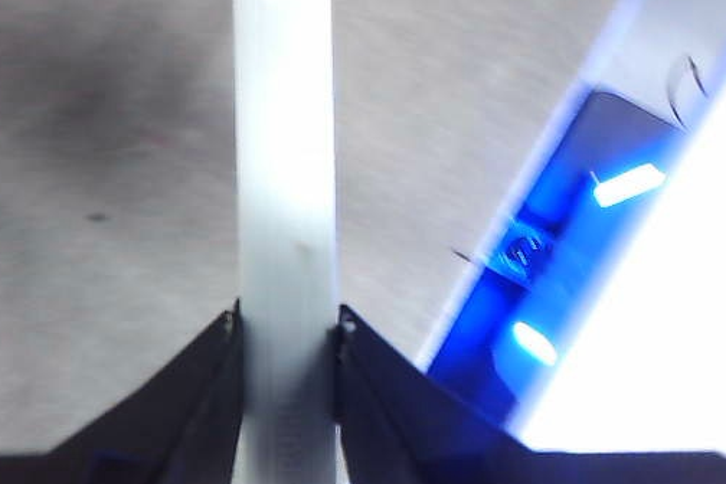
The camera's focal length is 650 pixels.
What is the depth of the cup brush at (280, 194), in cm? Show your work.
Physical size ≈ 1.7 cm
Edges: (238, 195), (335, 193)
Size in the image = sqrt((335 - 238)^2 + (195 - 193)^2) = 97 px
Depth = focal length * physical size / size in the image = 650 * 1.7 / 97 = 11.4 cm
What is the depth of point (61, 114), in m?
0.29
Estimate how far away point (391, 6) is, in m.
0.28
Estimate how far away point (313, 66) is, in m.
0.11
